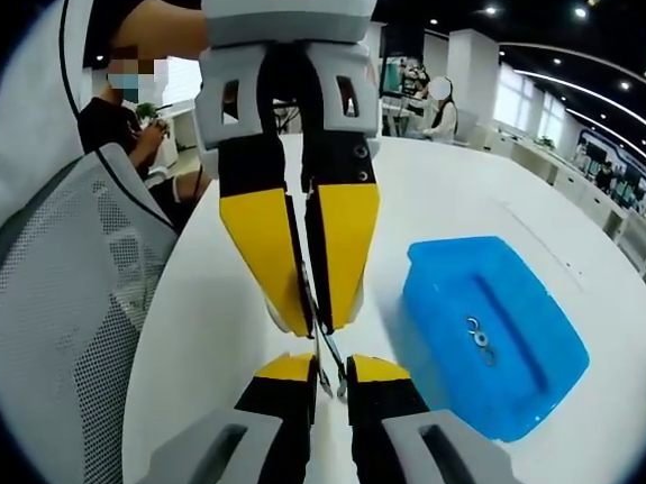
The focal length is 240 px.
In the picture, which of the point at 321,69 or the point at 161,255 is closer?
the point at 321,69

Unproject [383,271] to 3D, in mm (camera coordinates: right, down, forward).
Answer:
(62, 30, 236)

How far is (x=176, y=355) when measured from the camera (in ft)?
0.487

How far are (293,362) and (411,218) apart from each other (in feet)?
0.924

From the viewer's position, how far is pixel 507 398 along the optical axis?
11.4cm

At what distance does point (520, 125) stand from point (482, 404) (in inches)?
242.77

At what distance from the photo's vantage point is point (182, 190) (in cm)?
73.5

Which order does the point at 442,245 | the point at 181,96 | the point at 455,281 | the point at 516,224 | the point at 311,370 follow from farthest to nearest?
the point at 181,96, the point at 516,224, the point at 455,281, the point at 442,245, the point at 311,370

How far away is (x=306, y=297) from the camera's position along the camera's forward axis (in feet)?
0.238

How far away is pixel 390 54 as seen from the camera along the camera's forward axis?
4.679 feet

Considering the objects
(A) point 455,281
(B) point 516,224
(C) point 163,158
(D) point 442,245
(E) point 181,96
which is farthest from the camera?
(E) point 181,96

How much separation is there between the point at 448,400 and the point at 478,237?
0.508 feet

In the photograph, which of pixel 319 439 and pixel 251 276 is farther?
pixel 251 276

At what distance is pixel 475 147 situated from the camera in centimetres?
323.5

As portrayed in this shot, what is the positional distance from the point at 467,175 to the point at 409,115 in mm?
1862

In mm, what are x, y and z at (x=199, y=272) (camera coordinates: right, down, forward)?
(-130, 31, 224)

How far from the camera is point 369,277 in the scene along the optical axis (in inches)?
8.97

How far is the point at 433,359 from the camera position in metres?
0.154

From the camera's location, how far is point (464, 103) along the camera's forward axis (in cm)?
299.3

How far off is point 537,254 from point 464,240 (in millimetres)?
222

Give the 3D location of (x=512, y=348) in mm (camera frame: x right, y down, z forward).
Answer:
(174, 98, 150)

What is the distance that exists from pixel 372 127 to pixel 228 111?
5.6 cm

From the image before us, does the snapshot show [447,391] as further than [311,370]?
Yes
